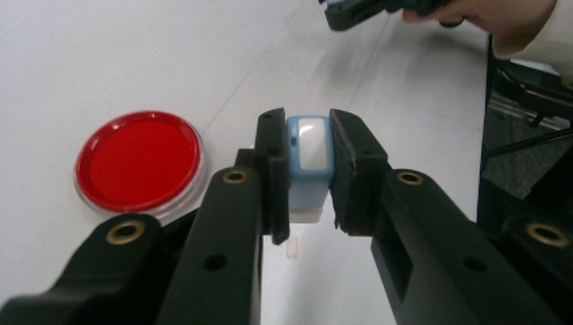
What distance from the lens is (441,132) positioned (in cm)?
23.8

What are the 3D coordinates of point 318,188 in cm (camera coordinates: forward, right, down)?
(10.5, 1.1, 0.9)

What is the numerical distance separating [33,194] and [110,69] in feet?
0.384

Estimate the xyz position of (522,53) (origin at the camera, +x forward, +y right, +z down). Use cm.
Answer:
(25.7, 20.8, -9.6)

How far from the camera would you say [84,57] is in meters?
0.252

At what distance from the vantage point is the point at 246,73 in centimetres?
25.7

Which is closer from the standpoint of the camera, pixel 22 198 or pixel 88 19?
pixel 22 198

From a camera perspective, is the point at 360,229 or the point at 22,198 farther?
the point at 22,198

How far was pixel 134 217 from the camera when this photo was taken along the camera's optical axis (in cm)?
6.5

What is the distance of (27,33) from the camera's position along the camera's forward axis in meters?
0.262

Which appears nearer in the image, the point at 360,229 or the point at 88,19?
the point at 360,229

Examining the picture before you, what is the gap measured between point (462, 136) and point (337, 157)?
19.0 centimetres

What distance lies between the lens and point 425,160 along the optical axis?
22.3cm

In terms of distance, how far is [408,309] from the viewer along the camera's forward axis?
6.5cm

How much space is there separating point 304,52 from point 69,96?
0.201 metres

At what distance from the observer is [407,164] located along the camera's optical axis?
0.219 m

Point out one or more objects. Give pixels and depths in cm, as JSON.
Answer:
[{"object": "tiny red outlined box", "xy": [293, 249], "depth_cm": 17.9}]

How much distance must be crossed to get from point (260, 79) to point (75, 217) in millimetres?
169
